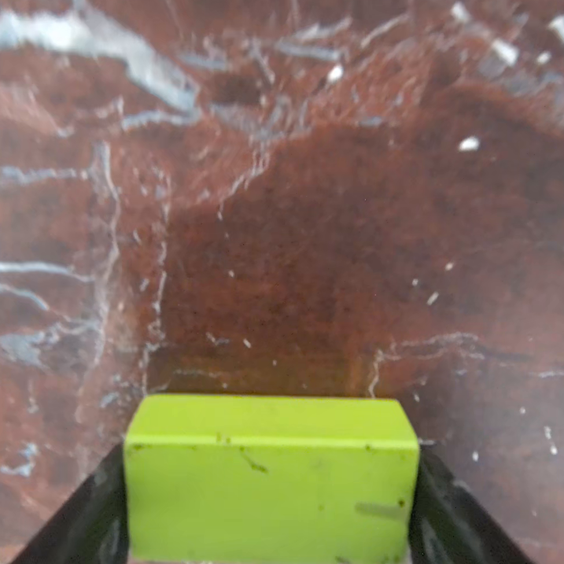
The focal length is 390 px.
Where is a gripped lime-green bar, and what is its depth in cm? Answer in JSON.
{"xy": [262, 480], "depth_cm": 8.0}
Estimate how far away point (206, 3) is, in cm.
7.5
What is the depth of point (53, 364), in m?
0.092
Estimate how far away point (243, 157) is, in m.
0.081
